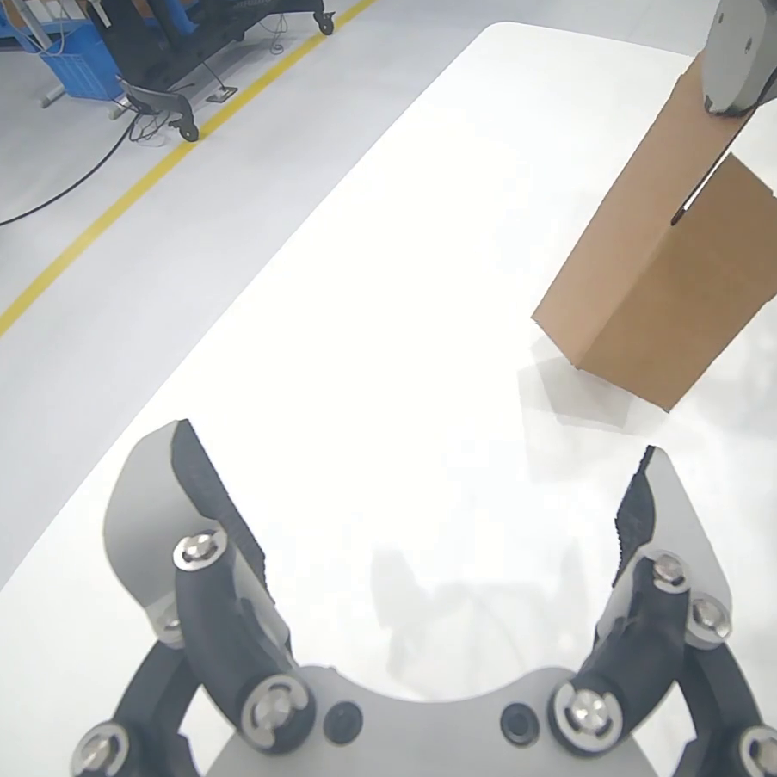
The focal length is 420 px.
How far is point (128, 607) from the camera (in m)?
0.255
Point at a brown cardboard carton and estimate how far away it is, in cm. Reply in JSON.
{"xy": [662, 279], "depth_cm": 20.1}
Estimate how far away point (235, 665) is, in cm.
6.5
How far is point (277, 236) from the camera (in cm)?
136.4
